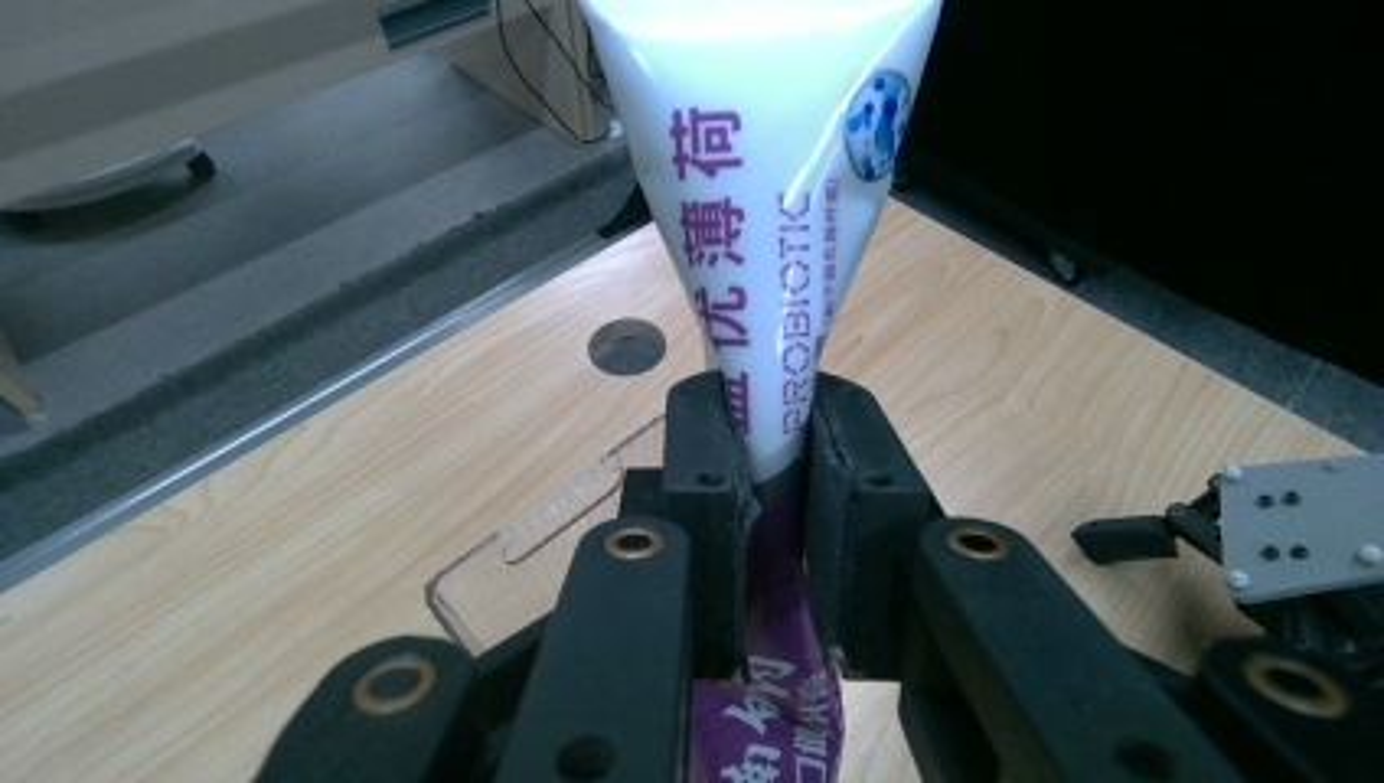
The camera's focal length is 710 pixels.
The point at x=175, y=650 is 0 millimetres above the table.
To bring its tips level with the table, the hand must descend 238 millimetres.
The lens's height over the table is 330 millimetres.
